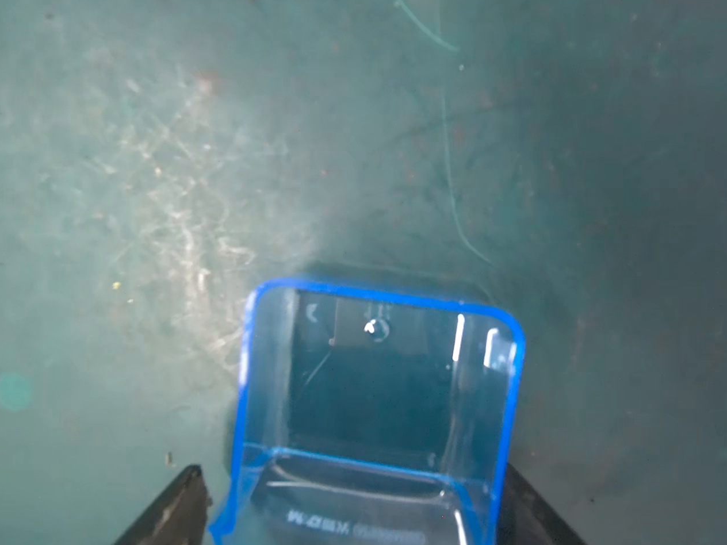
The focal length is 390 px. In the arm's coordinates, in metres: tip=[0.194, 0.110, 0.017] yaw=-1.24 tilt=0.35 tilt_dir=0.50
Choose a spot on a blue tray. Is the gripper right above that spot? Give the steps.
Blue tray: pixel (373, 408)
Spot straight below the gripper: (343, 472)
Gap right in the image: about 0.008 m
Gap up in the image: about 0.016 m
Image right, in the arm's axes = (cos(yaw), sin(yaw)) = (cos(-1.24), sin(-1.24)) = (0.325, -0.946)
Image up, in the arm's axes = (-sin(yaw), cos(yaw)) = (0.946, 0.325)
Move = gap right * image right + gap up * image up = 0.008 * (0.325, -0.946) + 0.016 * (0.946, 0.325) = (0.018, -0.002) m
New position = tip + move = (0.194, 0.110) + (0.018, -0.002) = (0.212, 0.108) m
Length of the move = sqrt(0.018^2 + (-0.002)^2) = 0.018 m
Lined up (within 0.02 m)? 0.018 < 0.02, so yes
